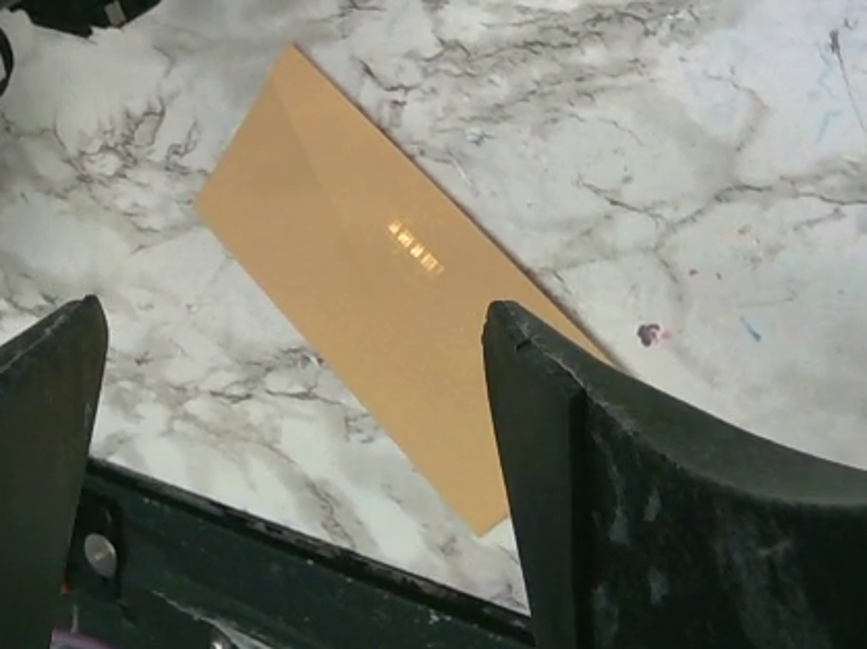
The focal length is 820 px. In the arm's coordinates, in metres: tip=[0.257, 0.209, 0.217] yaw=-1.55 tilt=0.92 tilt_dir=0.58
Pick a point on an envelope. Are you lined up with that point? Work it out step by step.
Envelope: at (351, 241)
Spot straight below the gripper: (613, 207)
Error right in the picture ≈ -0.119 m
Error up in the picture ≈ -0.022 m
Picture right, in the arm's axes = (cos(yaw), sin(yaw)) = (cos(-1.55), sin(-1.55)) = (0.021, -1.000)
Picture up, in the arm's axes = (-sin(yaw), cos(yaw)) = (1.000, 0.021)
Move = error right · picture right + error up · picture up = -0.119 · (0.021, -1.000) + (-0.022) · (1.000, 0.021) = (-0.024, 0.119) m
Goal = tip + move = (0.257, 0.209) + (-0.024, 0.119) = (0.233, 0.328) m
Distance to move = √((-0.024)² + 0.119²) = 0.121 m
Lined up (within 0.02 m)? 0.121 ≥ 0.02, so no
